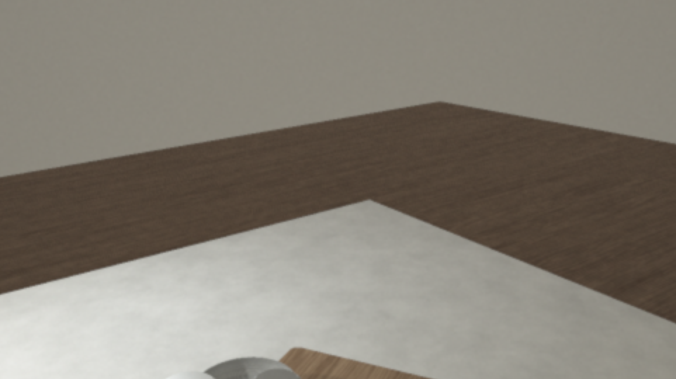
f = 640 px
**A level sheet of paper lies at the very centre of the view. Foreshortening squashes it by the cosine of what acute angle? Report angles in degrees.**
approx. 72°

